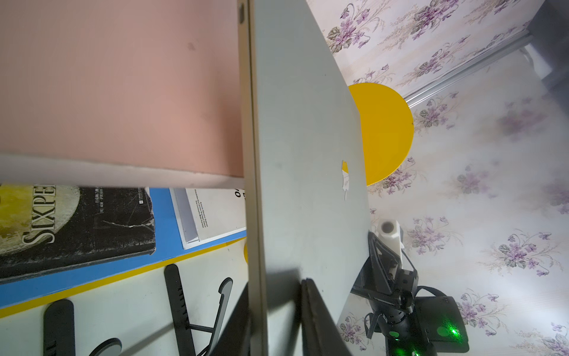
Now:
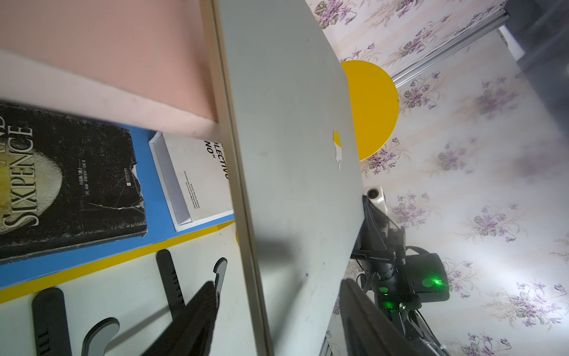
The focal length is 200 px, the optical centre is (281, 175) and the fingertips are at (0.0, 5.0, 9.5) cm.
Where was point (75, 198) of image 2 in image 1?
[90, 216]
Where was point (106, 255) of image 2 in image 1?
[115, 272]
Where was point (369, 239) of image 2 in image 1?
[374, 278]
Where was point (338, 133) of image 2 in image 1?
[347, 163]
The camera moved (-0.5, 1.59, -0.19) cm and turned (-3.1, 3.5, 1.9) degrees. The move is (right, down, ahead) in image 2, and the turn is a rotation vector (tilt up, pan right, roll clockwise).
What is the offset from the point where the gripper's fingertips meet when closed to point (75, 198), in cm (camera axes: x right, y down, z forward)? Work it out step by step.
Same point in image 1: (90, 216)
Lens distortion: small, but non-square pixels can throw off triangulation
Depth ≈ 22.5 cm
Right of the camera ≈ -23.2 cm
Down from the camera ≈ 2.4 cm
From the fingertips = (right, down, depth) − fingertips = (-23.2, 2.4, 22.5) − (0.0, 5.0, 9.5) = (-23.2, -2.6, 13.0) cm
Between the fingers? no
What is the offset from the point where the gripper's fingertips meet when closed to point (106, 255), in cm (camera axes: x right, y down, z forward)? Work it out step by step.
Same point in image 1: (115, 272)
Lens distortion: small
Corrected for the turn = (115, 272) rotated by (3.1, -3.5, -1.9) degrees = (101, 269)
Parallax in y = 269 − 255 = 14 px
Pixels from centre = 269 − 175 = 94 px
Depth = (focal length × move down − pixels from centre × move ahead) ÷ parallax = (200 × 1.59 − 94 × (-0.19)) ÷ 14 = (318 − (-17.86)) ÷ 14 = 335.86 ÷ 14 = 24.0 cm
Right of the camera ≈ -21.0 cm
Down from the camera ≈ 9.0 cm
From the fingertips = (right, down, depth) − fingertips = (-21.0, 9.0, 24.0) − (0.0, 5.0, 9.5) = (-21.0, 4.0, 14.5) cm
Between the fingers? no
